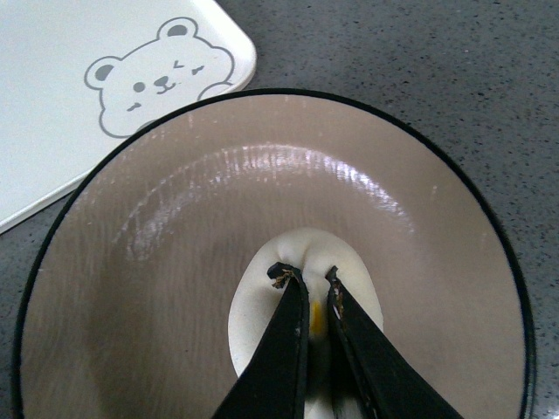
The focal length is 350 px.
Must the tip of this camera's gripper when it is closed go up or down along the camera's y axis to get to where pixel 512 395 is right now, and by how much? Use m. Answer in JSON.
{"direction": "down", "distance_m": 0.045}

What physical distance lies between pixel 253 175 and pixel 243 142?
0.018m

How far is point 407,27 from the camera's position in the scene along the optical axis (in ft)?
0.857

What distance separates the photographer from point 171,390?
0.158m

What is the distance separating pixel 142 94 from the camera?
263 mm

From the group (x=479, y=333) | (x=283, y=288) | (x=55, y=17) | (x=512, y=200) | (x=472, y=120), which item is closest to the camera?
(x=283, y=288)

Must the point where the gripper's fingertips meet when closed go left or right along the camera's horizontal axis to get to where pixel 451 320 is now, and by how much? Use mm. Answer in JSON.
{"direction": "right", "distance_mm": 65}

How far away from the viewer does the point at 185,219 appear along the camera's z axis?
18.9 centimetres

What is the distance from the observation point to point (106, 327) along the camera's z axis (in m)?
0.165

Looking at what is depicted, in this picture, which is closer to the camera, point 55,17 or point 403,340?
point 403,340

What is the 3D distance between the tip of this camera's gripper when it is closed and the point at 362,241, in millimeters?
83

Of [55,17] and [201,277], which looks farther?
[55,17]

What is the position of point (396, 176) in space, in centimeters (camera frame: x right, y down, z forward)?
(5.8, -1.9, 17.3)

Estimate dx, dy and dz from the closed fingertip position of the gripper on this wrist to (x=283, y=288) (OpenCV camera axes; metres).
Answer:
(-0.008, -0.001, -0.003)

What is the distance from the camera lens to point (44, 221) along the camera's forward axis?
0.225m

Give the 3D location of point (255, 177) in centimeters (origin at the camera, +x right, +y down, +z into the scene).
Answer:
(-1.3, -2.1, 19.3)

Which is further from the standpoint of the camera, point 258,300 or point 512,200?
point 512,200

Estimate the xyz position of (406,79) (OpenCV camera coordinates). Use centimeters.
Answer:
(8.9, -9.4, 24.1)

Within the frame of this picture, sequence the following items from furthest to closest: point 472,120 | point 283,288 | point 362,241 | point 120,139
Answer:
1. point 120,139
2. point 472,120
3. point 362,241
4. point 283,288

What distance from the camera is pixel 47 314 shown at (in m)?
0.155

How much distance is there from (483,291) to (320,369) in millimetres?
97

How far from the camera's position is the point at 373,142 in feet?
0.580

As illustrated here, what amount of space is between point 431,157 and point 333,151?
1.91 inches

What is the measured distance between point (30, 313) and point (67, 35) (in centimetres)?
26.1

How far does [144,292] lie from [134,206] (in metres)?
0.045

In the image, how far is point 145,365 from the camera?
162mm

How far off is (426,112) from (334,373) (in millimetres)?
203
